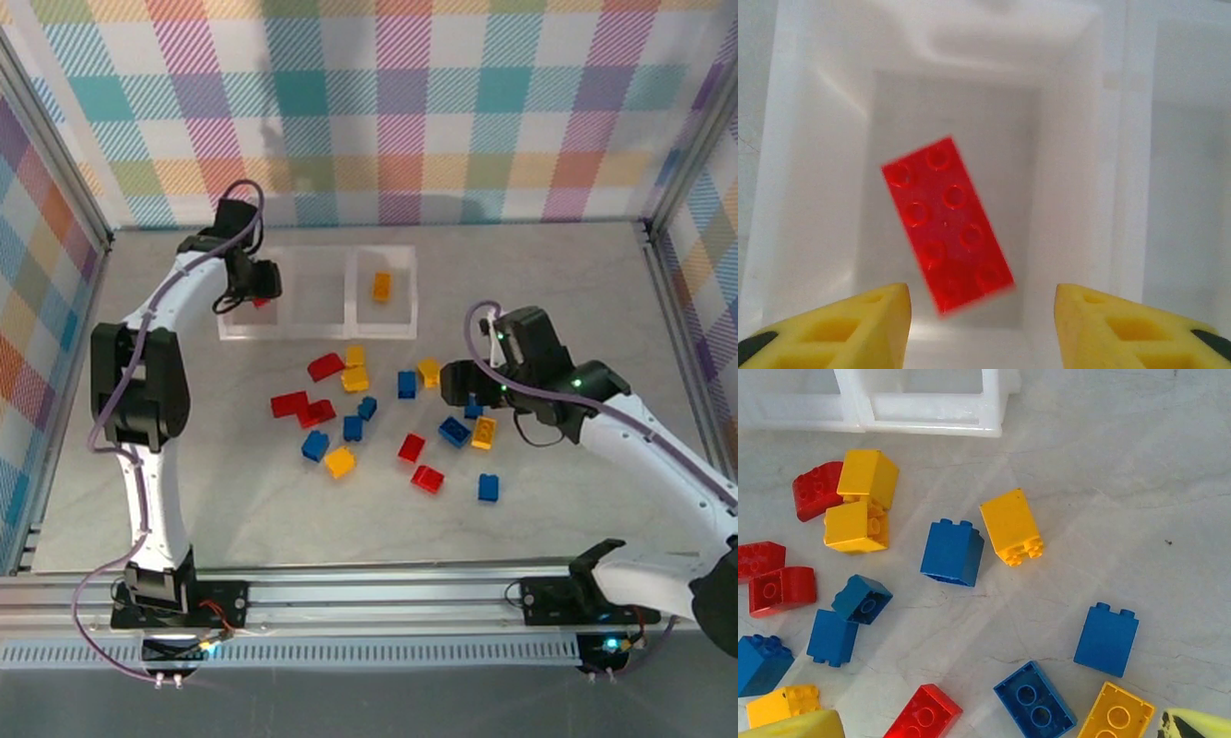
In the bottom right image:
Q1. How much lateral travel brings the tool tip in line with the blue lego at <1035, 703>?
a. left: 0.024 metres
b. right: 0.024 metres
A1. b.

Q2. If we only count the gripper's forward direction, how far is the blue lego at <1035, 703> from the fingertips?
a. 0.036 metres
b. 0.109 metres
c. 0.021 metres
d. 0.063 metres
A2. b.

